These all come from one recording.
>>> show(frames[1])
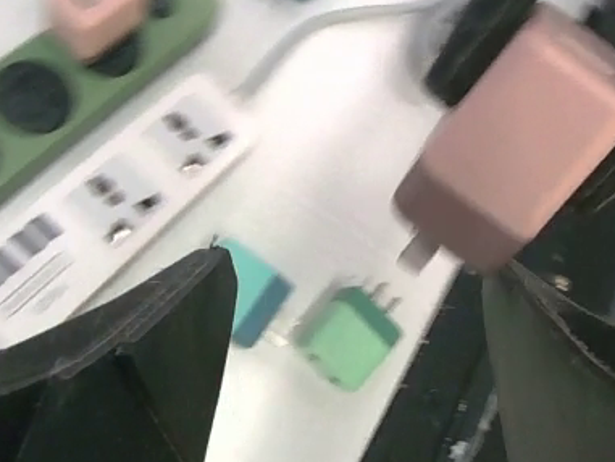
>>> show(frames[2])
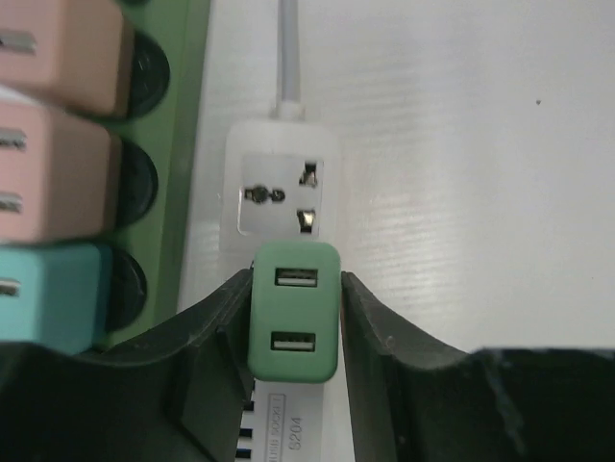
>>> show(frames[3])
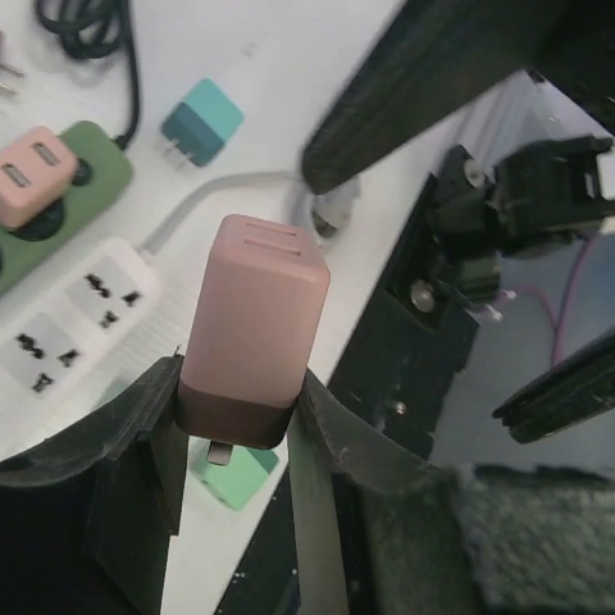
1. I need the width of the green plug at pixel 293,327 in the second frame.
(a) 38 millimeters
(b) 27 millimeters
(b)
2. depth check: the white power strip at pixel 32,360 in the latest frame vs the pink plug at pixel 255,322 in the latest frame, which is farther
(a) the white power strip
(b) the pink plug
(a)
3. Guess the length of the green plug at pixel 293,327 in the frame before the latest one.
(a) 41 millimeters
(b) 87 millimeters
(a)
